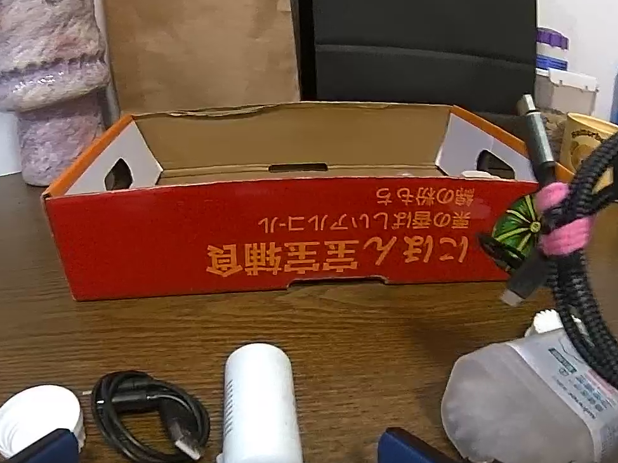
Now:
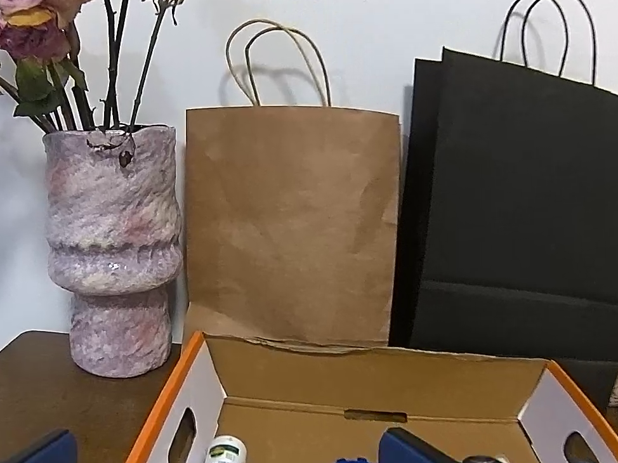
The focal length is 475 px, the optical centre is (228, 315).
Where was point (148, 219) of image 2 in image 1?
[74, 37]
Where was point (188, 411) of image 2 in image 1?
[121, 161]
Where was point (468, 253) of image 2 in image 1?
[353, 19]
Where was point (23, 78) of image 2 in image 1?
out of view
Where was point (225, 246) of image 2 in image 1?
[144, 53]
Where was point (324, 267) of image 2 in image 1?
[231, 53]
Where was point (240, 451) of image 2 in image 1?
hidden
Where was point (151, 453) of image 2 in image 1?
[86, 171]
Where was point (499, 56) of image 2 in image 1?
out of view
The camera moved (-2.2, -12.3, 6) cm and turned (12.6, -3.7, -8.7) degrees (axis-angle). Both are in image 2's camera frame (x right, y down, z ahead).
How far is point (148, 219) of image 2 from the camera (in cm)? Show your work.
Same point in image 1: (74, 37)
Lens distortion: too large to triangulate
Depth by eye ≈ 41.1 cm
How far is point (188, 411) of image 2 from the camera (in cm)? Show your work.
Same point in image 1: (121, 161)
Lens distortion: too large to triangulate
Depth by eye ≈ 34.0 cm
